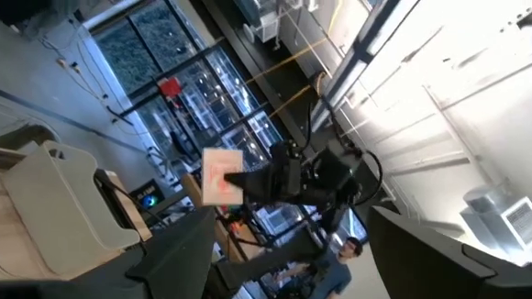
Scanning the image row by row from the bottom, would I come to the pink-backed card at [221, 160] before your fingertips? No.
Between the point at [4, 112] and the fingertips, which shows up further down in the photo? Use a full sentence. In the photo, the fingertips appear further down.
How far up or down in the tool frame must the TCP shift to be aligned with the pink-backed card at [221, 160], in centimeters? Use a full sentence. The TCP, moving up or down in the gripper frame to center on the pink-backed card at [221, 160], needs to go 10.4cm down.
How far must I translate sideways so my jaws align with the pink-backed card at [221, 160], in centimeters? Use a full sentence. The sideways correction needed to align the end effector with the pink-backed card at [221, 160] is 9.1cm to the left.
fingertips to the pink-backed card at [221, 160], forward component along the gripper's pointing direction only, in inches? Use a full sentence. Counting only the direction the gripper points, the pink-backed card at [221, 160] is ahead of the jaw tips by 14.8in.
